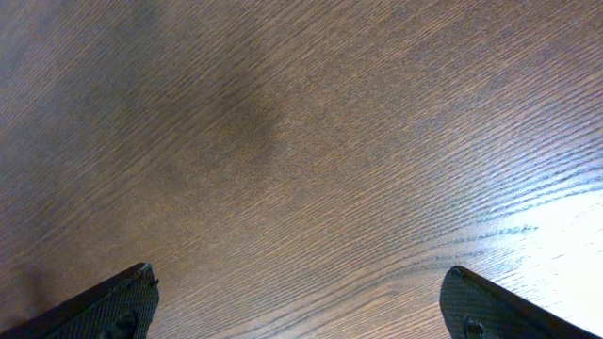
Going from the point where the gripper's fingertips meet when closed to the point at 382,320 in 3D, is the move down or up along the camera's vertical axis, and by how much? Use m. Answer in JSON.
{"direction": "down", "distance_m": 0.073}

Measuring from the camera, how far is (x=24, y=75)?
0.253 metres

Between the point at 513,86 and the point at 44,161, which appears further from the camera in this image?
the point at 44,161

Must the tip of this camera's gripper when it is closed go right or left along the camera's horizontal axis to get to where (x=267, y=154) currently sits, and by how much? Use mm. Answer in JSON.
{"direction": "left", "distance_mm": 22}

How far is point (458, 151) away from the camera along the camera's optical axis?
18.9 cm

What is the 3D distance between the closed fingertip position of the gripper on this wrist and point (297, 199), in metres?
0.122

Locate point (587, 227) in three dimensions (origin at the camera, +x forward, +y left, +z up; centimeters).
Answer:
(18.0, -17.1, -3.5)

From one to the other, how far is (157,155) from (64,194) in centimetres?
10.2

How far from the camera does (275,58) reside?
0.205m

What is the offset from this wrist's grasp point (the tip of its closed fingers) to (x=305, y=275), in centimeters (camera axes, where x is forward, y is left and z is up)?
(12.8, -0.5, -4.3)

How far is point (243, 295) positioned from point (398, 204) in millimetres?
136

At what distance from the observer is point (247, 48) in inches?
8.20

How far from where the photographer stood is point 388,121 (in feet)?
0.641

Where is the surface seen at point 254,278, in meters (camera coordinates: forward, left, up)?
(0.232, 0.033, -0.084)

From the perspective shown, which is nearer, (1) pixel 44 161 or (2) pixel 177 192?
(2) pixel 177 192

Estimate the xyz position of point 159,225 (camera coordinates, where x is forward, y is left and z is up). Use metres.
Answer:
(0.244, 0.111, -0.046)

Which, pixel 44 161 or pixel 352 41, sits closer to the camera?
pixel 352 41

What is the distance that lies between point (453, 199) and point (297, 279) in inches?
4.78

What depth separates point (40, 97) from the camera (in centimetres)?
25.2

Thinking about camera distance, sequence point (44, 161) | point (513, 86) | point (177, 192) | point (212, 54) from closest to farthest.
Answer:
point (513, 86)
point (212, 54)
point (177, 192)
point (44, 161)

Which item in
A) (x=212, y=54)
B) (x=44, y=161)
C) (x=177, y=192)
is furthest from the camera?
(x=44, y=161)

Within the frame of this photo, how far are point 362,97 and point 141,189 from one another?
184mm

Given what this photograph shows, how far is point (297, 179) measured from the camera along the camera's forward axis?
8.42 inches

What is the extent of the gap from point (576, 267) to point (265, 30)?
0.805 ft

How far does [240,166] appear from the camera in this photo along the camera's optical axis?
22.1 centimetres

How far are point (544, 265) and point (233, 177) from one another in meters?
0.210

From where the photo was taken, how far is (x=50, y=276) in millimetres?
278
